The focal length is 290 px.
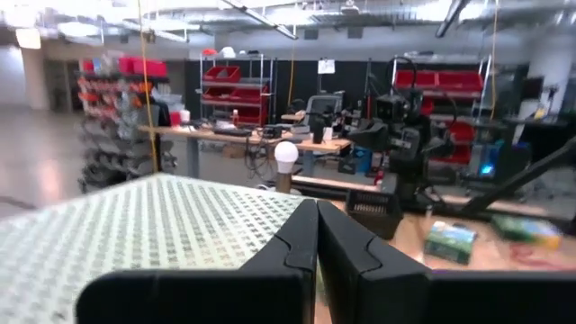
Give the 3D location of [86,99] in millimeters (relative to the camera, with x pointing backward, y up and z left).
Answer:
(-2974, 675, 2096)

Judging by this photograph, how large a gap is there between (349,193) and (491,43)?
4.630 metres

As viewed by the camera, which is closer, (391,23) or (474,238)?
(474,238)

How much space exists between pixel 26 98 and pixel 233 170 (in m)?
3.864

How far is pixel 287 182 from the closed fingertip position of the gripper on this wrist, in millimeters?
631

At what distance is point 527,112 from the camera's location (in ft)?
10.530

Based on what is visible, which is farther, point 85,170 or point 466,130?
point 466,130

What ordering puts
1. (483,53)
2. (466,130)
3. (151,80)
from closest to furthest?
(151,80)
(466,130)
(483,53)

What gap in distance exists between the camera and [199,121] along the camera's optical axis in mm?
2812

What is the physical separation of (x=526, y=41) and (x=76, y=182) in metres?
5.856

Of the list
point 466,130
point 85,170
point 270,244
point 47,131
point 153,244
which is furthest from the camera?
point 47,131

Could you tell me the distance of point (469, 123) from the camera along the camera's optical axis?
139.82 inches

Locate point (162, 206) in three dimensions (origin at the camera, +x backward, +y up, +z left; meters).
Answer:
(-0.295, -0.042, 0.130)

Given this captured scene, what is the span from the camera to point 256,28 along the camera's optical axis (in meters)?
4.943

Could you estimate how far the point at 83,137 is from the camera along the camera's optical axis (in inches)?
116.05

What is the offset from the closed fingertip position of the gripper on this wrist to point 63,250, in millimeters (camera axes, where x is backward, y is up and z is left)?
(-95, -42, 171)

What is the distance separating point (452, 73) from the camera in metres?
3.724

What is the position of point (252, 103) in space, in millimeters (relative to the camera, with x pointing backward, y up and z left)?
(-4740, 991, 616)

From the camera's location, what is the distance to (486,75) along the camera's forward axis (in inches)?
144.19

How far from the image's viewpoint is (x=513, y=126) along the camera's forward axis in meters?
3.207

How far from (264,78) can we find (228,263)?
16.342 ft

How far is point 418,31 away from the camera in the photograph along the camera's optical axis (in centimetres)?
437.3

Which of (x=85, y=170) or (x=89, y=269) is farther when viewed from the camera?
(x=85, y=170)

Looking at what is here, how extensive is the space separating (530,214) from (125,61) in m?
3.040

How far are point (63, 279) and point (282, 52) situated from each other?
508.6 cm

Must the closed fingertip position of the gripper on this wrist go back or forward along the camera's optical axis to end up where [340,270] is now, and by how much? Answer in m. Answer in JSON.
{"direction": "back", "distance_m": 0.038}

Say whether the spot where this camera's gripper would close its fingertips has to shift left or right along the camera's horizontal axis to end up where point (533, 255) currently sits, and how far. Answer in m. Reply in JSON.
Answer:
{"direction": "right", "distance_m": 0.441}
